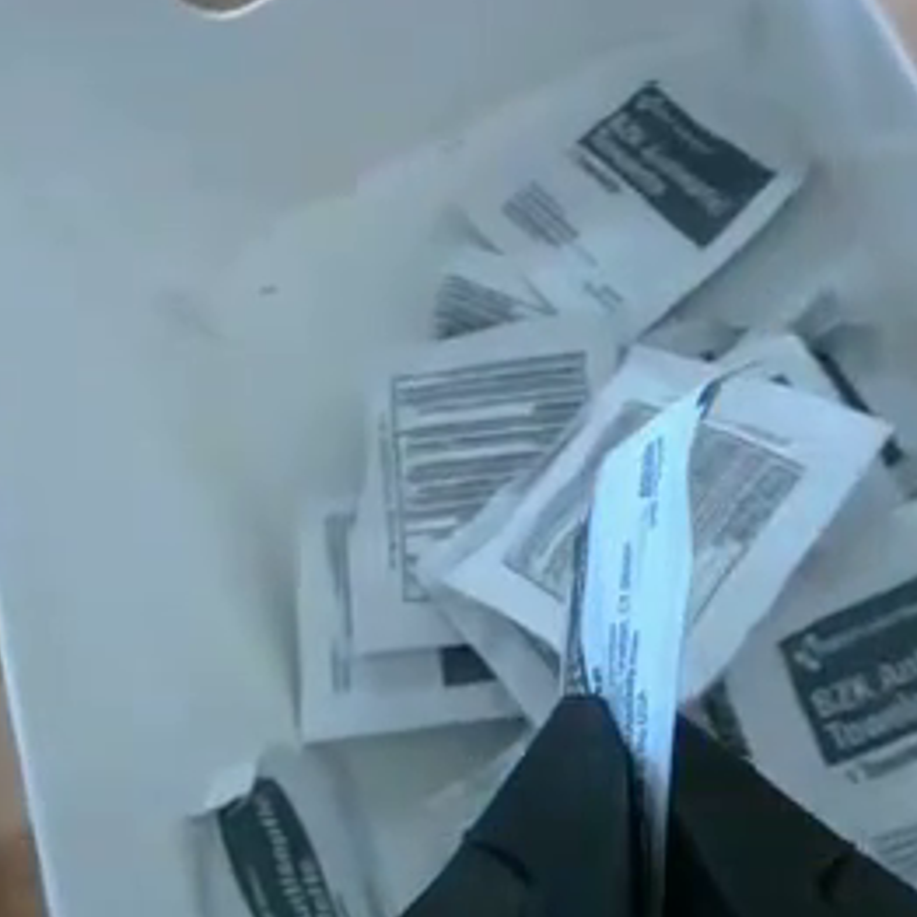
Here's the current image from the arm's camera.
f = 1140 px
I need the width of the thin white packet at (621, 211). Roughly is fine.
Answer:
2 in
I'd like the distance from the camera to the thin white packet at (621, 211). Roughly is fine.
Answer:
8 in
